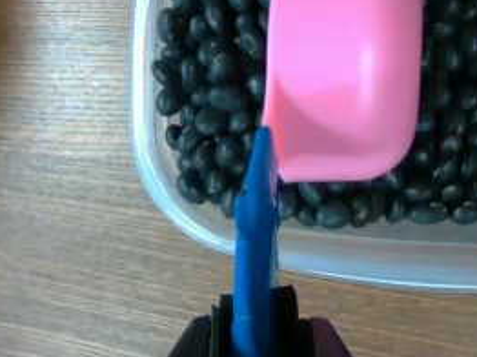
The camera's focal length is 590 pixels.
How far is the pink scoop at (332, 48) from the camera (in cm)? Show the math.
Actual size ~ 3.7 cm
Endpoints: (269, 45), (419, 54)
Apparent size = sqrt((419 - 269)**2 + (54 - 45)**2) = 150 px
Depth = focal length * actual size / apparent size = 590 * 3.7 / 150 = 14.6 cm
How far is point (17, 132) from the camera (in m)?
0.279
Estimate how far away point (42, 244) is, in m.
0.277
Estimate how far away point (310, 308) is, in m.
0.243
